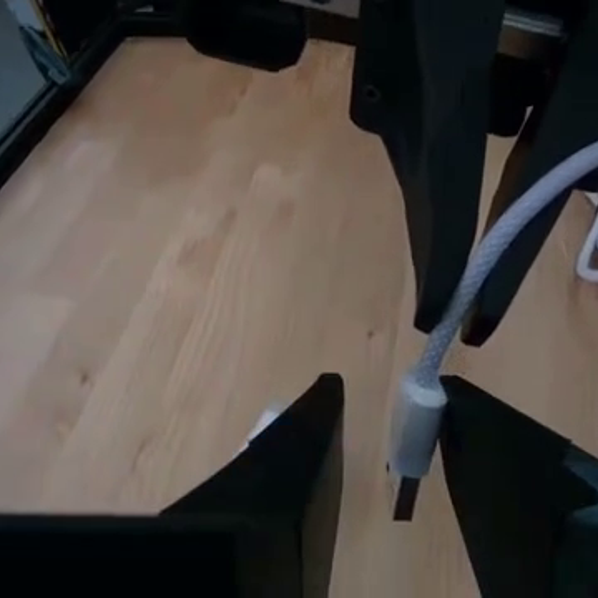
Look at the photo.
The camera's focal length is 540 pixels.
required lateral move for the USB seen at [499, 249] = right
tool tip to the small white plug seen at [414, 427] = 1.0 cm
